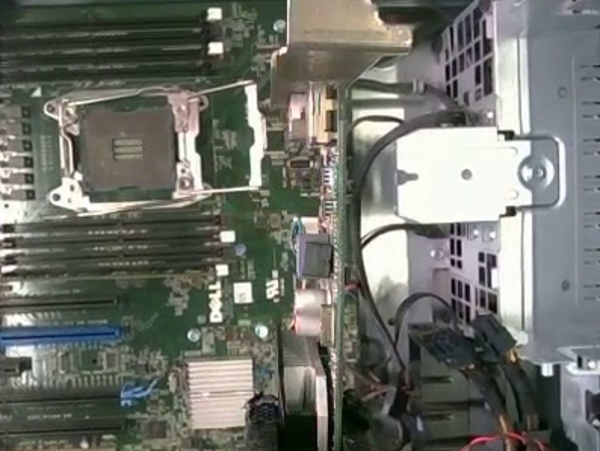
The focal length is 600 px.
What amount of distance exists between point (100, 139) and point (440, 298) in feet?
0.776

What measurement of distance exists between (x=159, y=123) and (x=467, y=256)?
207 millimetres

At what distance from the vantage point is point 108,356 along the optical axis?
37.8 centimetres

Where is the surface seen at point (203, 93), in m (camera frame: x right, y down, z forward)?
(-0.060, -0.082, 0.370)

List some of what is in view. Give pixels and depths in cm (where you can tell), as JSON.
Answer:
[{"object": "metal drive cage", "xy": [585, 174], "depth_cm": 31.2}, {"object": "processor socket", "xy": [126, 150], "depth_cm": 37.3}, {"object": "gpu", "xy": [324, 312]}]

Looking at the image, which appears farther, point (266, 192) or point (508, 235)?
point (266, 192)

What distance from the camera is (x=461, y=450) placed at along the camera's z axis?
0.315 m

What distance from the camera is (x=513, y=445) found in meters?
0.302

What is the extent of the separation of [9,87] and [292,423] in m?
0.324

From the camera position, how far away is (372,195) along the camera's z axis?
39.4 cm

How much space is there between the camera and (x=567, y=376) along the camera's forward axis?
0.313 metres

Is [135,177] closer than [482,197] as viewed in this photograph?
No

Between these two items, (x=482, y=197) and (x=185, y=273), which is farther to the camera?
(x=185, y=273)

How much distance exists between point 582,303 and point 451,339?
76mm

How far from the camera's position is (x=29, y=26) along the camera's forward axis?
367mm

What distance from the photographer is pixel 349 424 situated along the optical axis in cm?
13.8

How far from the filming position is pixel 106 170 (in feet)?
1.223

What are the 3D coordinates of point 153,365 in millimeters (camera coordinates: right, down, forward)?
(-95, 90, 380)
